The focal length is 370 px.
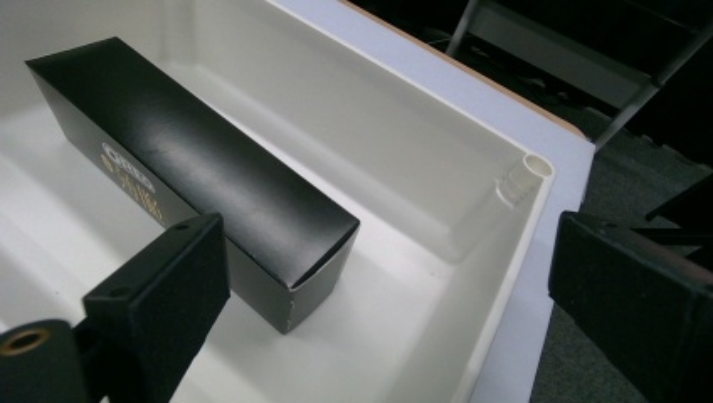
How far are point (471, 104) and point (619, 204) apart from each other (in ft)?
4.773

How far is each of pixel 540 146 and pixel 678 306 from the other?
13.53 inches

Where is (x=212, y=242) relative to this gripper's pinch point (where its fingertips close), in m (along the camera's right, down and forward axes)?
(-0.041, 0.003, -0.030)

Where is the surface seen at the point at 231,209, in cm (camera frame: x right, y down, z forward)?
(-5.5, 0.3, 16.1)

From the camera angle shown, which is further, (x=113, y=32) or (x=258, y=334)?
(x=113, y=32)

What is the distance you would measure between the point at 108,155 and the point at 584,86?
1848 mm

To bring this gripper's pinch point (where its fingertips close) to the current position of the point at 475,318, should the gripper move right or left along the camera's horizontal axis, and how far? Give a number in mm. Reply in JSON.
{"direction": "right", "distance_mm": 36}

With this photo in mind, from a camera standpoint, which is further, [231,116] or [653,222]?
[653,222]

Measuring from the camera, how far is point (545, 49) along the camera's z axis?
1.561m

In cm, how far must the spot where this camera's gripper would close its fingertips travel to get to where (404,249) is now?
13.5

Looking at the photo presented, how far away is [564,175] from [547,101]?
70.39 inches

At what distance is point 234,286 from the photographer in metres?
0.187

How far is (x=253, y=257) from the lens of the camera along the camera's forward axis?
0.150 metres

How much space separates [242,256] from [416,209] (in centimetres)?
14.2

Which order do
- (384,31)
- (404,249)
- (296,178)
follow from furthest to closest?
(384,31), (404,249), (296,178)

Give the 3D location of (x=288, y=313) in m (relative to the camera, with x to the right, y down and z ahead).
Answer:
(-0.030, 0.050, 0.163)

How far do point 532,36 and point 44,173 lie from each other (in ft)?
5.819

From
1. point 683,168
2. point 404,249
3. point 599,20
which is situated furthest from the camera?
point 683,168

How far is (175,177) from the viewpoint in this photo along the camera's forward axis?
0.165 metres

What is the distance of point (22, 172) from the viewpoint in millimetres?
207

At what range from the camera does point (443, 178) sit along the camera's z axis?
0.239m

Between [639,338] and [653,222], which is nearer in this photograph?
[639,338]

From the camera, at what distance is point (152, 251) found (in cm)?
7.2

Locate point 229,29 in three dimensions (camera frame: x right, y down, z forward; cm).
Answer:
(-9.3, -12.7, 26.8)

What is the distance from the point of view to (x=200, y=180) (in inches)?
6.56

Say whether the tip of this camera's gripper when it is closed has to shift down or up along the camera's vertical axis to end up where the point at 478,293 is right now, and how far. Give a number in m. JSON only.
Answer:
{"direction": "down", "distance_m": 0.033}

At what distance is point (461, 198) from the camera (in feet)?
0.785
